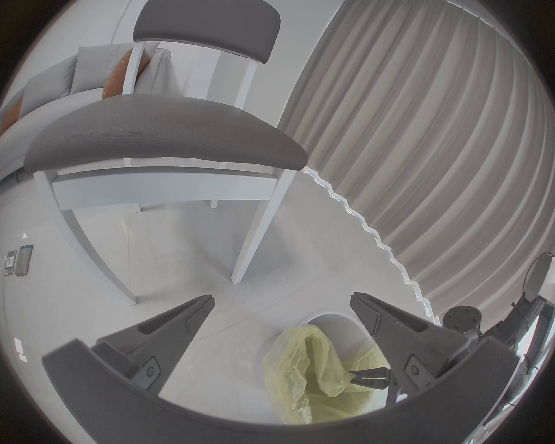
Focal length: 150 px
- Please report the distance between the lens and the spot at pixel (397, 238). [inches]
- 40.6 inches
- the spot at pixel (247, 332) further than 40 inches from cam
- no
- Which is closest to the camera between the spot at pixel (154, 268) and the spot at pixel (383, 234)?
- the spot at pixel (154, 268)
- how far away is the spot at pixel (351, 291) from the camera in this shot
[inches]
- 25.5 inches
